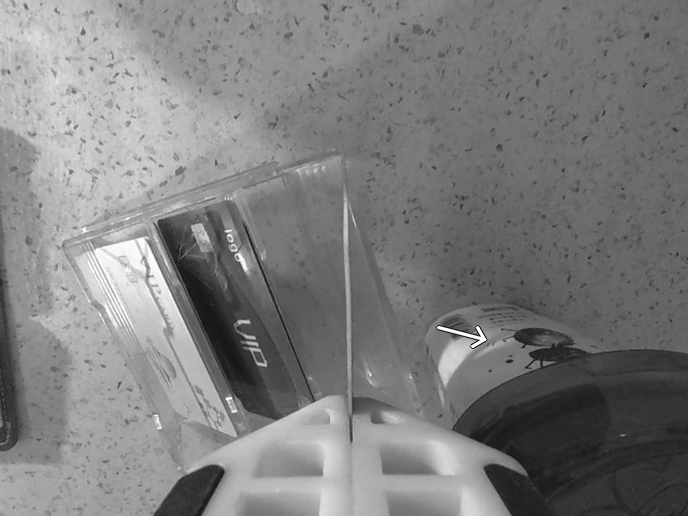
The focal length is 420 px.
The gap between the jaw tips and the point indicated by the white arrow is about 91 mm.
